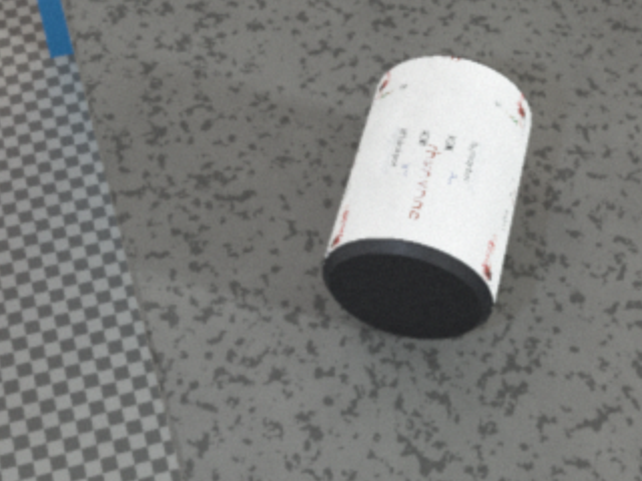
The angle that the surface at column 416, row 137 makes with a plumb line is 72°.
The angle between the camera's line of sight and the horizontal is 57°.
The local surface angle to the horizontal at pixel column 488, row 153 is 34°.
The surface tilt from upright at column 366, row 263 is 1°.
